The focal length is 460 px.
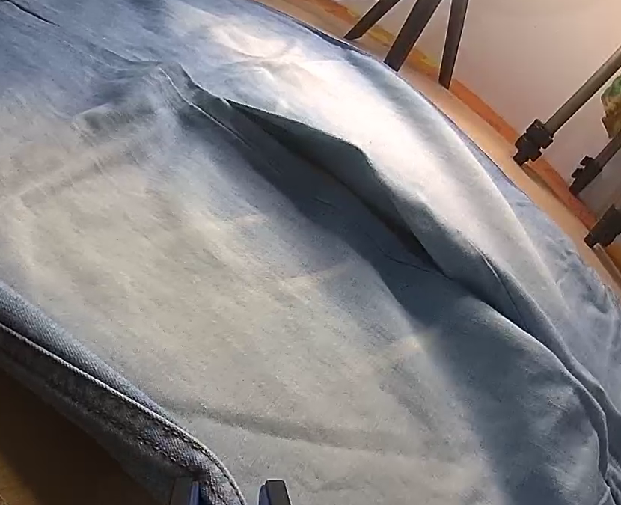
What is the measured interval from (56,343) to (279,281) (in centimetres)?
11.0

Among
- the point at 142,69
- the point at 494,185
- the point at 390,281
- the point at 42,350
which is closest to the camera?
the point at 42,350

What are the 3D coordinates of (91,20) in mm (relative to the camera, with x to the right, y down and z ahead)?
(-172, -215, 340)

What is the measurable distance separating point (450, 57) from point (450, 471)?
43.9 centimetres

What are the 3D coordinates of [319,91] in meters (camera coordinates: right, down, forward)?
(0.011, -0.126, 0.350)

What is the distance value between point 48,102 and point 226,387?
20.8 cm

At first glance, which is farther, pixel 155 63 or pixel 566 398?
pixel 155 63

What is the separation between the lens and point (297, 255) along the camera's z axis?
0.225 metres

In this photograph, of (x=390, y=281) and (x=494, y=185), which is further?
(x=494, y=185)

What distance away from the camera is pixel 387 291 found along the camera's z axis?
9.09 inches

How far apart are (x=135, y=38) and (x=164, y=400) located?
0.980 ft

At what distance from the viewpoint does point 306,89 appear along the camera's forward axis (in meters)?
0.345

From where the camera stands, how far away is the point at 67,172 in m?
0.210

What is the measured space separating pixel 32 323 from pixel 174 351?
61 millimetres

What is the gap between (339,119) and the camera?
0.332 meters

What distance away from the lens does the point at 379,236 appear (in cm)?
25.2

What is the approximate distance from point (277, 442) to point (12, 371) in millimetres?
98

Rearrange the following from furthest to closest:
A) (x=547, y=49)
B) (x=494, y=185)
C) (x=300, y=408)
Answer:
(x=547, y=49) → (x=494, y=185) → (x=300, y=408)

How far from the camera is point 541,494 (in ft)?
0.577

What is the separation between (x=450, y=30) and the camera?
0.455 meters

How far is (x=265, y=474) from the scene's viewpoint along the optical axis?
0.151 metres

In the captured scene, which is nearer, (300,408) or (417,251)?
(300,408)

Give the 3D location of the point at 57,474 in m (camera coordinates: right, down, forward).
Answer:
(-0.084, 0.073, 0.127)
